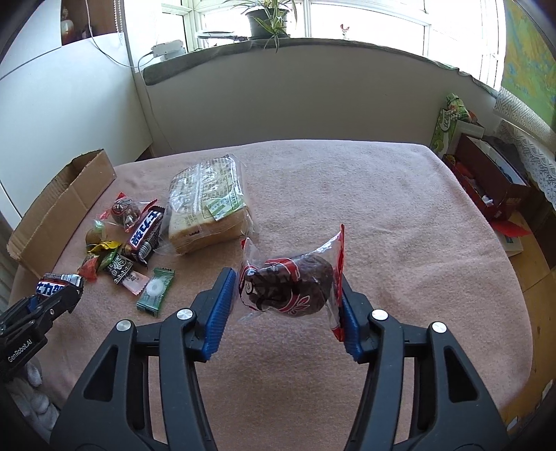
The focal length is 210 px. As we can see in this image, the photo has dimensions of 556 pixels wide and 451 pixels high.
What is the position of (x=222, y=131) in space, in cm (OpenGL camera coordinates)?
(-20.5, 31.8, -70.9)

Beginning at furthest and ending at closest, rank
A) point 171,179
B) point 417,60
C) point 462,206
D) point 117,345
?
point 417,60
point 171,179
point 462,206
point 117,345

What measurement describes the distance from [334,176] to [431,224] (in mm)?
131

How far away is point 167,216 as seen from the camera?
0.598 feet

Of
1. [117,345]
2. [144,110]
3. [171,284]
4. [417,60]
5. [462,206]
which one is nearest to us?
[117,345]

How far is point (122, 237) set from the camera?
0.690ft

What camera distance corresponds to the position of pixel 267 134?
2.376 ft

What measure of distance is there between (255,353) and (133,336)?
0.091 m

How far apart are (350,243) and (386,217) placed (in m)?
0.055

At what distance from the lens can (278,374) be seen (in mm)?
112

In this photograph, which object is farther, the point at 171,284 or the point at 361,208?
the point at 361,208

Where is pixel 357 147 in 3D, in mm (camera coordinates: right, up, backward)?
(120, 110, -301)

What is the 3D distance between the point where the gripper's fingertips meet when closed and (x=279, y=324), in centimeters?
3.9

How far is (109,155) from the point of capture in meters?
0.510

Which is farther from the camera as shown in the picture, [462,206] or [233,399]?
[462,206]

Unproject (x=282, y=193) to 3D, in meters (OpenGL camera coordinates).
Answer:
(0.004, 0.030, -0.241)

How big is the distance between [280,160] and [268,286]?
0.733ft

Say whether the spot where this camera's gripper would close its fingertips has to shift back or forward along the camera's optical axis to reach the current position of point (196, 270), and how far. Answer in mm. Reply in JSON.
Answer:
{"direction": "forward", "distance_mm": 47}

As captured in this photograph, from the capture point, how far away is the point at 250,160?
294mm

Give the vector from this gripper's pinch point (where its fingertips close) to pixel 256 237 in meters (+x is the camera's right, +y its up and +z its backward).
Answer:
(-0.022, 0.019, -0.068)

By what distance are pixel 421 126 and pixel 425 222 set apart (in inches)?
28.57

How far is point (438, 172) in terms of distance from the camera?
248 millimetres

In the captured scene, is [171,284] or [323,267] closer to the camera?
[323,267]

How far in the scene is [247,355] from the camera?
4.83 inches

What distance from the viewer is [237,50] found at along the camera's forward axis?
20.12 inches

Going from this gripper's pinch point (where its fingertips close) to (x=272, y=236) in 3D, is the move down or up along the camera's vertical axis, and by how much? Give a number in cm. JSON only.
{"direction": "up", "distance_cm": 2.0}

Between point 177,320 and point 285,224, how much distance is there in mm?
148
